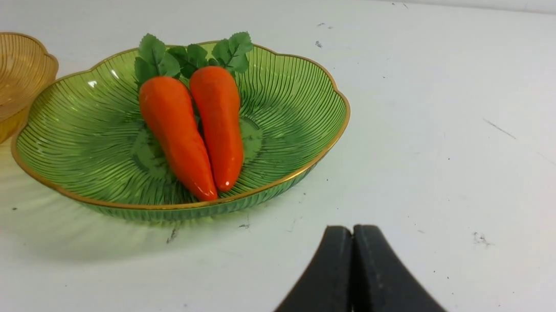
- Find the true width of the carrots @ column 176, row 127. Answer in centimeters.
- 3.2 cm
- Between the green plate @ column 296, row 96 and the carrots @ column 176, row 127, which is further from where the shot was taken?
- The green plate
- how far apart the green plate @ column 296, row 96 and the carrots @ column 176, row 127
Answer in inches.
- 4.8 in
